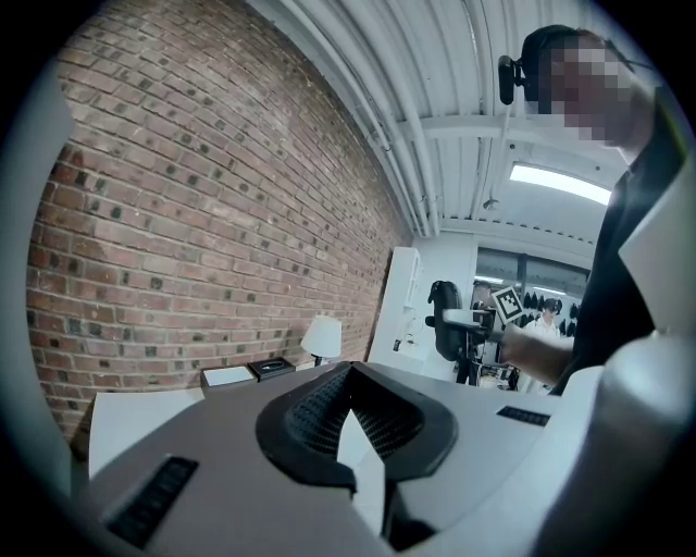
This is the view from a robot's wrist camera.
Operator: Checking: how far is the point at column 209, row 276 from my camera right now?
A: 0.15 meters
B: 0.28 meters
C: 0.08 meters
D: 0.50 meters
Robot: D
Operator: Straight-line distance, the point at column 330, row 135 to the point at column 443, row 164?
A: 13.95 meters
B: 3.22 meters
C: 6.70 meters
D: 1.55 meters
Robot: D
Operator: How much greater is the camera distance to the point at column 431, row 223 than to the point at column 314, row 146?
A: 0.84 meters
B: 3.06 meters
C: 1.60 meters
D: 5.86 meters
Robot: C
Operator: Which of the two, the point at column 330, row 135 or the point at column 419, row 326, is further from the camera?
A: the point at column 419, row 326
B: the point at column 330, row 135
Robot: A
Operator: 0.76 meters — is the point at column 443, row 164 closer than that to the camera?
A: No
B: Yes
Robot: A
Operator: Judging from the image, how far is the point at column 431, row 223 from the point at column 417, row 257?
A: 1.60 meters
B: 0.96 meters
Robot: B
Operator: The point at column 417, row 257 — depth?
A: 0.91 meters
B: 0.45 meters
C: 1.85 meters
D: 0.22 meters
Robot: C
Operator: Roughly how far is the point at column 314, row 146 from the point at column 209, row 276 in the actual scene?
A: 0.61 meters
B: 0.86 meters
C: 1.20 meters
D: 1.69 meters
Robot: B
